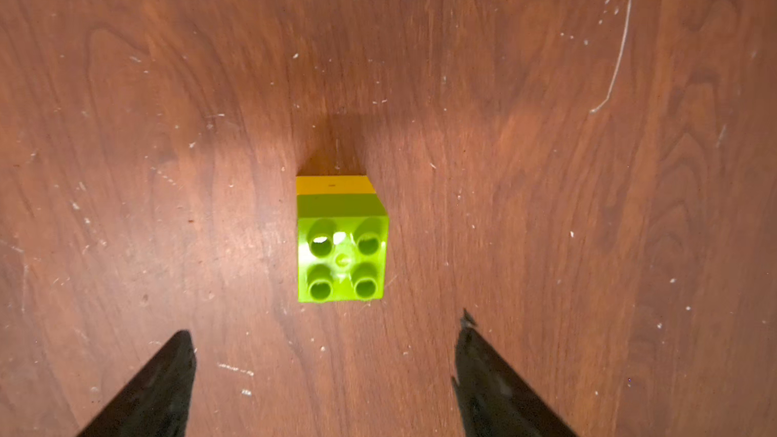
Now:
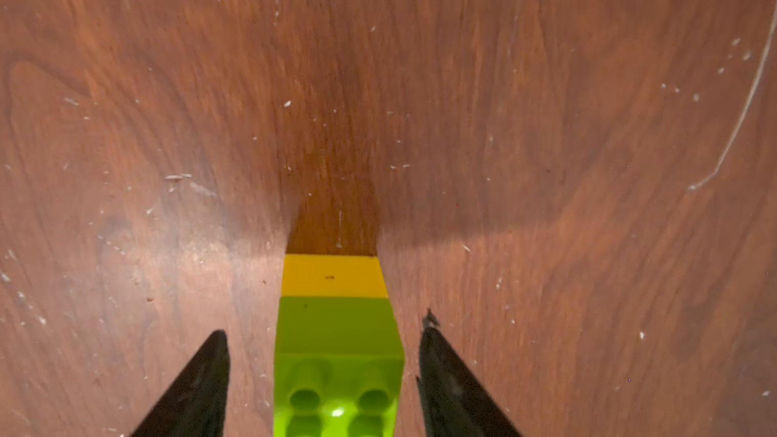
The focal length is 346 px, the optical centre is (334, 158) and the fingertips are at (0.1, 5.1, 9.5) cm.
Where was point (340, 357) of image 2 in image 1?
[343, 218]
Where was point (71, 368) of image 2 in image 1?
[125, 285]
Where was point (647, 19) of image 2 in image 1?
out of view
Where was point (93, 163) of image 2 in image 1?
[150, 107]
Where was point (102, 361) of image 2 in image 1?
[150, 278]
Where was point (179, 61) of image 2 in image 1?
[216, 26]
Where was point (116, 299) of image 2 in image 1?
[163, 221]
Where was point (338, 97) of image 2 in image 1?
[332, 50]
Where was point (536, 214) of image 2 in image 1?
[482, 136]
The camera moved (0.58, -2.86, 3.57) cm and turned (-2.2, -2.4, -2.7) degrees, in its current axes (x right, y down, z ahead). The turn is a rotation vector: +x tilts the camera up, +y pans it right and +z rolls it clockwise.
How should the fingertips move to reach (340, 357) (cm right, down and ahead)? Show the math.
Match in image 1: (343, 218)
Lens distortion: small
Corrected for the turn = (343, 218) rotated by (2.2, 2.4, 2.7) degrees = (355, 205)
Disparity in y = 205 - 357 = -152 px
Pixels from centre = 205 - 158 = 47 px
Depth = (focal length * move down - pixels from centre * move ahead) / disparity = (346 * (-2.86) - 47 * 3.57) / (-152) = (-989.56 - 167.79) / (-152) = -1157.35 / (-152) = 7.6 cm
Right of the camera ~ 0.1 cm
Down from the camera ~ 4.1 cm
From the fingertips = (right, down, depth) - fingertips = (0.1, 4.1, 7.6) - (0.1, 5.1, 9.5) = (0.0, -1.0, -1.9) cm
If I closed now, would that point be between the fingertips? maybe
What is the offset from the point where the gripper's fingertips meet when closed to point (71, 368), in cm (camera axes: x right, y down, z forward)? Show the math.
Match in image 1: (125, 285)
Lens distortion: small
Corrected for the turn = (125, 285) rotated by (2.2, 2.4, 2.7) degrees = (142, 258)
Disparity in y = 258 - 368 = -110 px
Pixels from centre = 258 - 158 = 100 px
Depth = (focal length * move down - pixels from centre * move ahead) / disparity = (346 * (-2.86) - 100 * 3.57) / (-110) = (-989.56 - 357) / (-110) = -1346.56 / (-110) = 12.2 cm
Right of the camera ~ -9.3 cm
Down from the camera ~ 6.9 cm
From the fingertips = (right, down, depth) - fingertips = (-9.3, 6.9, 12.2) - (0.1, 5.1, 9.5) = (-9.4, 1.8, 2.7) cm
If I closed now, would that point be between the fingertips? no
